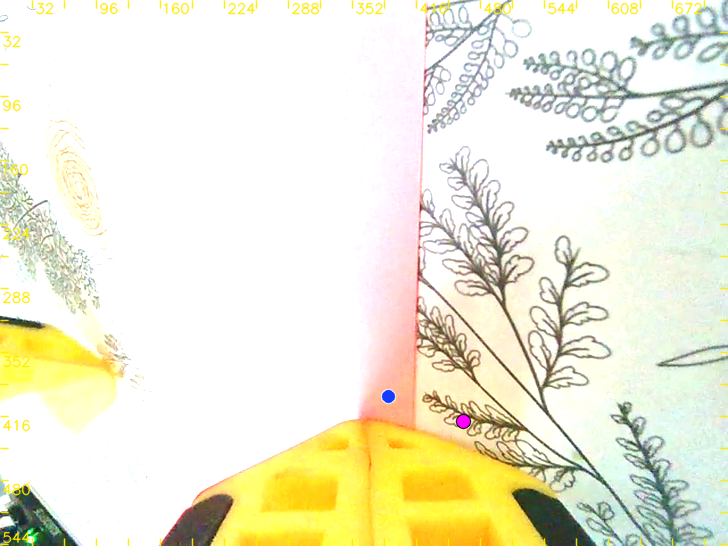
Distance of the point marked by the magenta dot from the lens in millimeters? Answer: 76
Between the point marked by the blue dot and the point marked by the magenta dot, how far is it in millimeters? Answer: 15
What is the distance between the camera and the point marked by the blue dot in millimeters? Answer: 84
